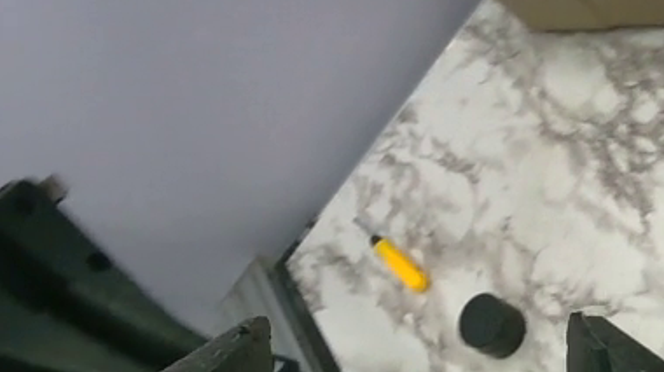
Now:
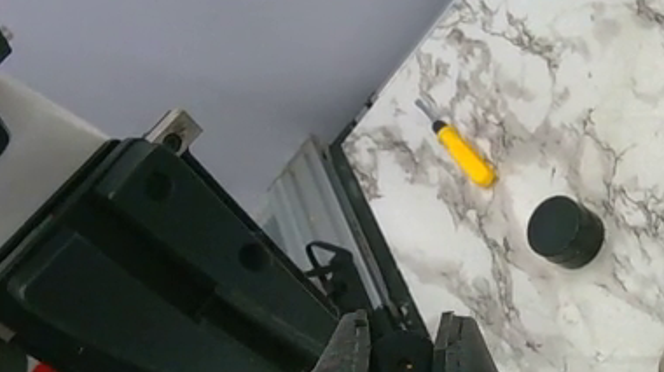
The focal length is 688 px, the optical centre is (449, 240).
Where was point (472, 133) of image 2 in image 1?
[406, 245]
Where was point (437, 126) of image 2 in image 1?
[374, 240]
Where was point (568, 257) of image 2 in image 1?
[495, 348]
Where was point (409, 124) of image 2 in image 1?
[349, 240]
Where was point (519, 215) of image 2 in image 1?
[451, 314]
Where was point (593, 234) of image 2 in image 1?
[516, 326]
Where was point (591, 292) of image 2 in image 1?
out of view
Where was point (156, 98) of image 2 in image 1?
[108, 227]
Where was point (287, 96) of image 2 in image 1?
[234, 221]
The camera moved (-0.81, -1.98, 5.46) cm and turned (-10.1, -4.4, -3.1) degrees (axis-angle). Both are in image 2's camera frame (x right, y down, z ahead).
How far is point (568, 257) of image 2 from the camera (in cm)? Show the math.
In image 1: (495, 348)
Lens distortion: small
Corrected for the turn = (495, 348) rotated by (10.1, 4.4, 3.1) degrees = (545, 230)
Parallax in y = 230 - 257 = -27 px
Pixels from centre = 230 - 240 = -10 px
Depth = (focal length * move down - pixels from centre * move ahead) / parallax = (688 * (-1.98) - (-10) * 5.46) / (-27) = (-1362.24 - (-54.6)) / (-27) = -1307.64 / (-27) = 48.4 cm
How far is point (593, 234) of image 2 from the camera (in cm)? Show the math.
In image 1: (516, 326)
Lens distortion: small
Corrected for the turn = (516, 326) rotated by (10.1, 4.4, 3.1) degrees = (568, 209)
Parallax in x = 568 - 593 = -25 px
Pixels from centre = 568 - 449 = 119 px
Depth = (focal length * move right - pixels from centre * move ahead) / parallax = (688 * (-0.81) - 119 * 5.46) / (-25) = (-557.28 - 649.74) / (-25) = -1207.02 / (-25) = 48.3 cm
